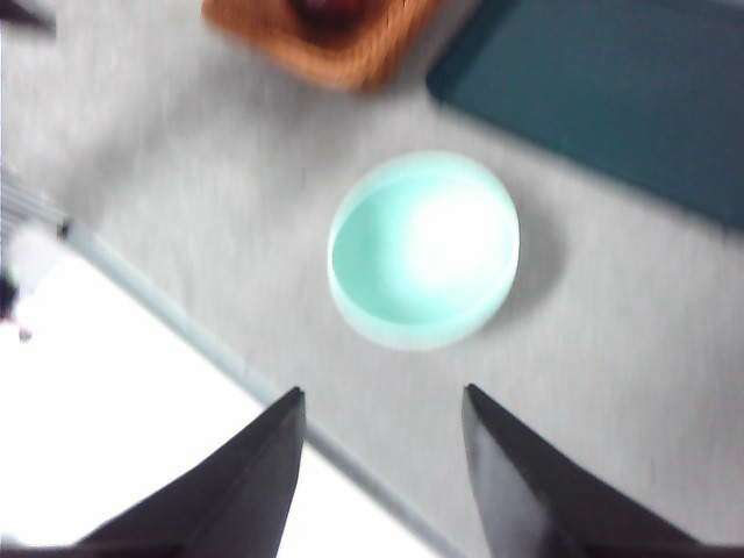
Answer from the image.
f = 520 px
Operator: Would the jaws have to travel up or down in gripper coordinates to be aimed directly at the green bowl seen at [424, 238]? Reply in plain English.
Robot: The gripper should go down.
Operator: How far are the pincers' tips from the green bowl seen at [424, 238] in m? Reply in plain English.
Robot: Close to 0.264 m.
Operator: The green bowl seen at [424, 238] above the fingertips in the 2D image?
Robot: Yes.
